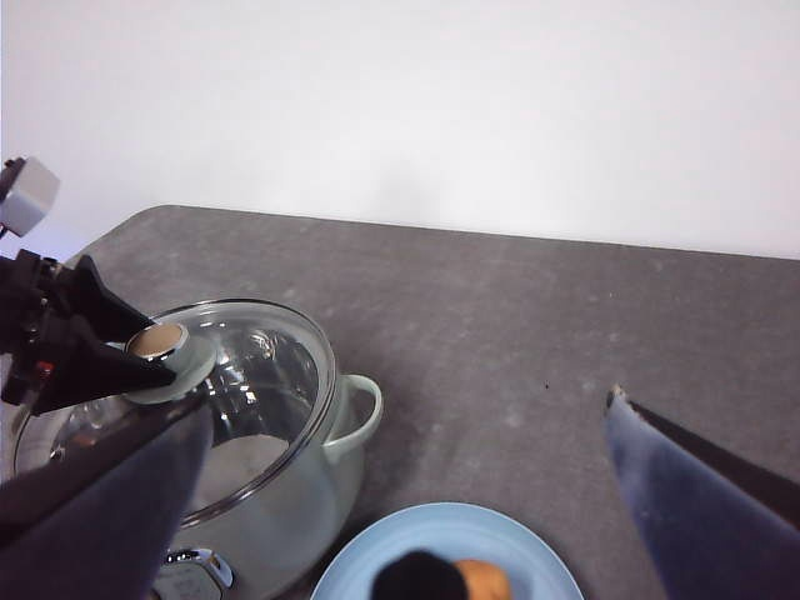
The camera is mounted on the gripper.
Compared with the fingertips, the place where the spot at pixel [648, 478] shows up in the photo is lower.
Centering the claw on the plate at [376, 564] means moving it 0.025 m left and 0.283 m down.
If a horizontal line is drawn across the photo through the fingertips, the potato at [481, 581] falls below it.
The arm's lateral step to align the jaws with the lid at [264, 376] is 0.134 m left.
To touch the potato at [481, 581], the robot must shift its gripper 0.048 m right, 0.241 m down and 0.168 m forward.
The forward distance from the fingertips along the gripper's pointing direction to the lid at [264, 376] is 0.345 m.
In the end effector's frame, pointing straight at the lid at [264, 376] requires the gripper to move down.
